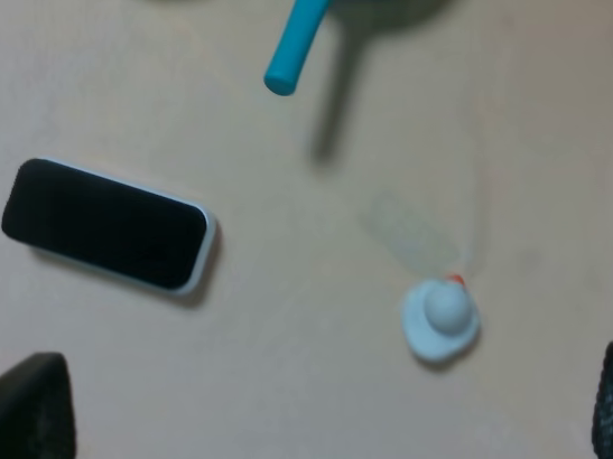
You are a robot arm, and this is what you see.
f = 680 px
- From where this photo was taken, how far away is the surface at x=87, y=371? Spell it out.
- four hundred thirty-seven millimetres
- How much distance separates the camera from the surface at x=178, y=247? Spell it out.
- four hundred sixteen millimetres
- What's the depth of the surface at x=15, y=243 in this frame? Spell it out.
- four hundred forty-eight millimetres
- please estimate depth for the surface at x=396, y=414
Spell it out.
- four hundred fifteen millimetres
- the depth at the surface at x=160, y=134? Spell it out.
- four hundred forty-four millimetres
